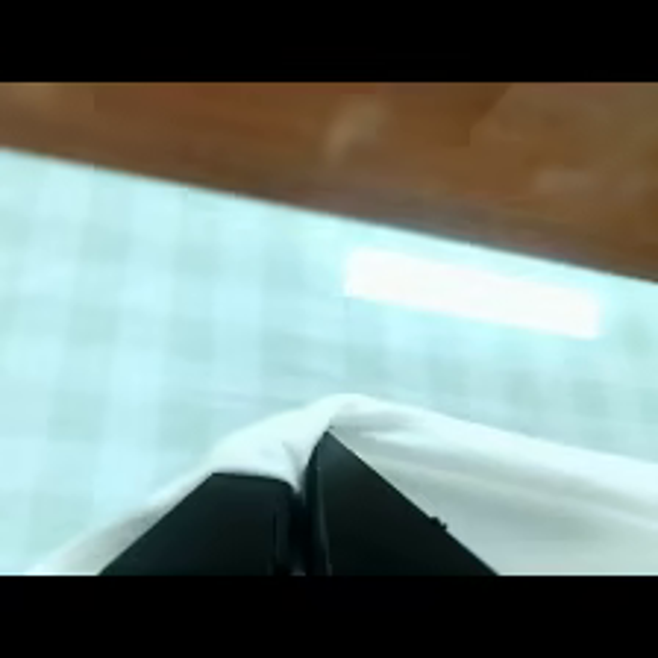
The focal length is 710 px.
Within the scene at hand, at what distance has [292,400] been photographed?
0.555 m

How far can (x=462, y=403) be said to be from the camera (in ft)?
1.980

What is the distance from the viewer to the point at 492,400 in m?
0.615
